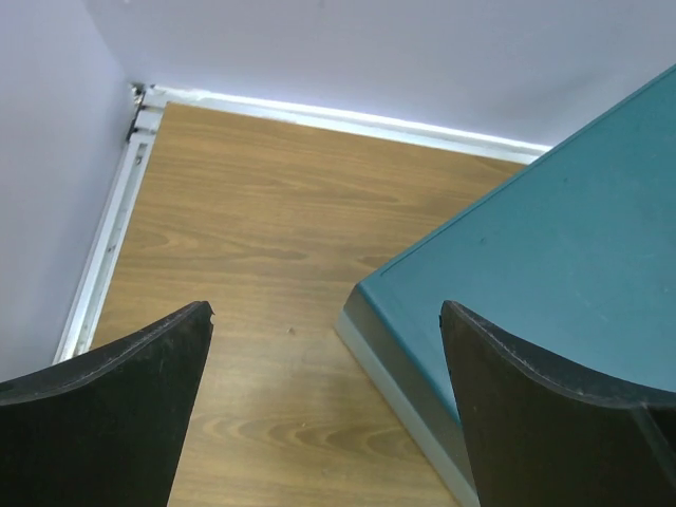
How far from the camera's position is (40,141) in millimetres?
330

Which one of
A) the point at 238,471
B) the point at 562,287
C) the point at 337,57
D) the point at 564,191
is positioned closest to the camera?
the point at 562,287

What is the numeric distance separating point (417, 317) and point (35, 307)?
1.070 ft

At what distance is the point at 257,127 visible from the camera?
44.9 cm

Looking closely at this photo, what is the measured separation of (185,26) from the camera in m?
0.380

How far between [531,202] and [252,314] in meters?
0.255

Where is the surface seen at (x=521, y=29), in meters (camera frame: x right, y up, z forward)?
(0.150, 0.191, 0.340)

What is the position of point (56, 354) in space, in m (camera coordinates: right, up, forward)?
(-0.257, -0.087, 0.370)

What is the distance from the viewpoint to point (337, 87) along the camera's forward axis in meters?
0.434

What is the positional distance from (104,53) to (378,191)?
304mm

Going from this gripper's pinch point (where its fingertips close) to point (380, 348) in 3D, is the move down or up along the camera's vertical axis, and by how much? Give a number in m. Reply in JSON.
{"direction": "down", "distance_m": 0.042}

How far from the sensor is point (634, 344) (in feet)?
0.818

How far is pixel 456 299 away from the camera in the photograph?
243mm

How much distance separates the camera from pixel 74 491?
7.4 cm

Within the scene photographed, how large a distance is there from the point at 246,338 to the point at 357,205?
17.4cm

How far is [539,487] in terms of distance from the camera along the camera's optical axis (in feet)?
0.257

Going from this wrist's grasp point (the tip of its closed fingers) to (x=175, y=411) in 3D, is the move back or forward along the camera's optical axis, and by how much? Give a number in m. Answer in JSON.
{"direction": "back", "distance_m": 0.032}

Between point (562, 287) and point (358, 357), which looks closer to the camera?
point (562, 287)

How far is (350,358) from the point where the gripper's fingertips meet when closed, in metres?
0.249

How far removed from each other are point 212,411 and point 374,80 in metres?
0.351

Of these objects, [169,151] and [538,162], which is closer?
[538,162]

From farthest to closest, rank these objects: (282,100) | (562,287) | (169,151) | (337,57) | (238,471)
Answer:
(282,100), (169,151), (337,57), (238,471), (562,287)

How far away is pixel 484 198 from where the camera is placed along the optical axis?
0.877ft

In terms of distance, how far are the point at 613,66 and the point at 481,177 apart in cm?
15.2

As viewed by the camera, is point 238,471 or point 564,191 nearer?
point 564,191

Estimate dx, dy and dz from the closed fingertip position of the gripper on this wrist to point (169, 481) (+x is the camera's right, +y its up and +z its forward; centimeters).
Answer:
(-4.1, -4.3, -3.5)

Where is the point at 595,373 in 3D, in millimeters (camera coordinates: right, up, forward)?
(52, -24, 84)
